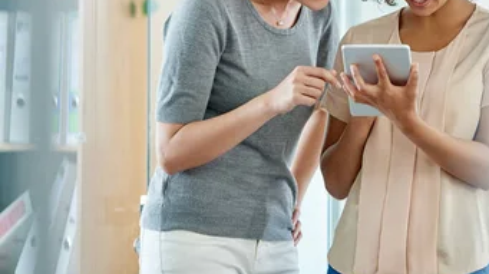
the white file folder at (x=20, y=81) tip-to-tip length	0.30 metres
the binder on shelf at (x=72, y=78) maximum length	0.33 metres
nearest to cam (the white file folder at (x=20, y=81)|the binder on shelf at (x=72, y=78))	the white file folder
